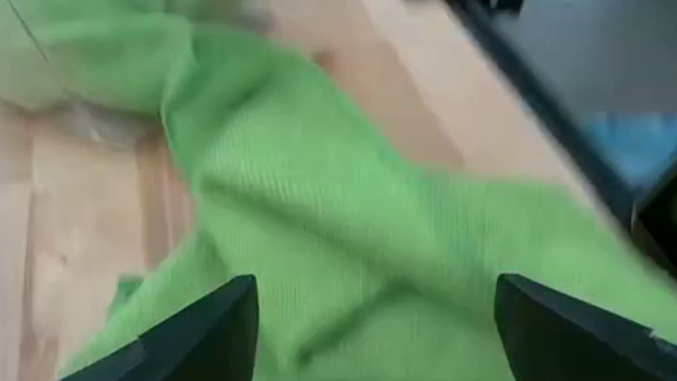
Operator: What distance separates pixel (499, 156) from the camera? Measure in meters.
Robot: 0.22 m.
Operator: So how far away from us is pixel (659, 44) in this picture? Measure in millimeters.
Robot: 1706 mm.
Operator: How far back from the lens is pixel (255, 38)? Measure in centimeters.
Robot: 21 cm.
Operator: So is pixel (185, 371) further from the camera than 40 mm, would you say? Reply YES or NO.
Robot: YES.
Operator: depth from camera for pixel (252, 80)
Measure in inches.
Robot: 8 in.
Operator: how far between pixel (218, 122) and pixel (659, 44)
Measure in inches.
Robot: 76 in.
